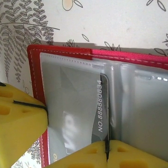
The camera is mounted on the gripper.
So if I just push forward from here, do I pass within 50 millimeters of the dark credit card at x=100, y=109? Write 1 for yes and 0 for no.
1
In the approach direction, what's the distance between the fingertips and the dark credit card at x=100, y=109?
0.8 centimeters.
